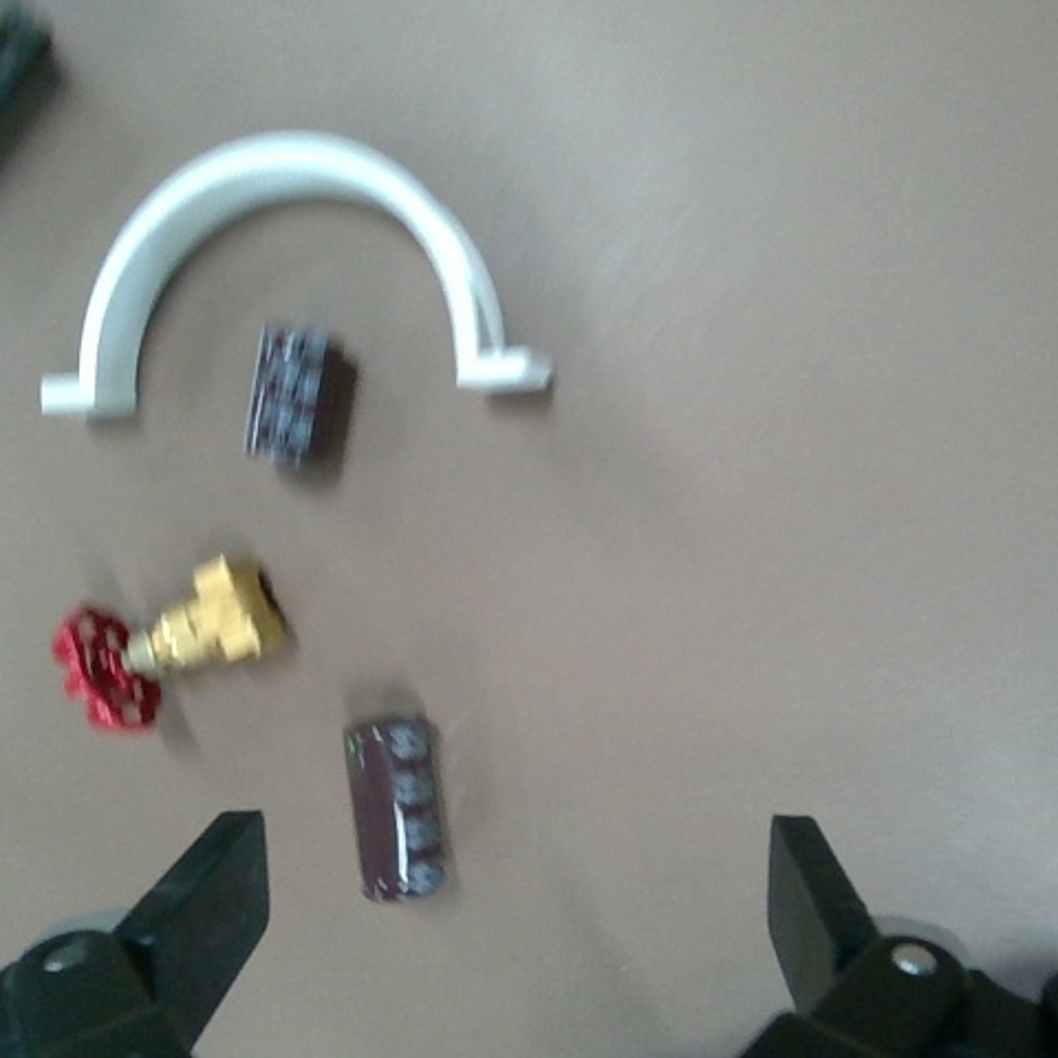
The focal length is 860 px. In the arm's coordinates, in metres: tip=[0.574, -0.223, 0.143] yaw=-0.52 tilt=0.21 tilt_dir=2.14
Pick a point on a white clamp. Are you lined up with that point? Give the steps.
White clamp: at (239, 177)
Spot straight below the gripper: (618, 711)
Error right in the image ≈ -0.137 m
Error up in the image ≈ 0.201 m
Image right, in the arm's axes = (cos(yaw), sin(yaw)) = (cos(-0.52), sin(-0.52)) = (0.868, -0.497)
Image up, in the arm's axes = (-sin(yaw), cos(yaw)) = (0.497, 0.868)
Move = error right × image right + error up × image up = -0.137 × (0.868, -0.497) + 0.201 × (0.497, 0.868) = (-0.019, 0.243) m
Goal = tip + move = (0.574, -0.223) + (-0.019, 0.243) = (0.555, 0.020) m
Distance to move = √((-0.019)² + 0.243²) = 0.244 m
Lined up (within 0.02 m)? 0.244 ≥ 0.02, so no
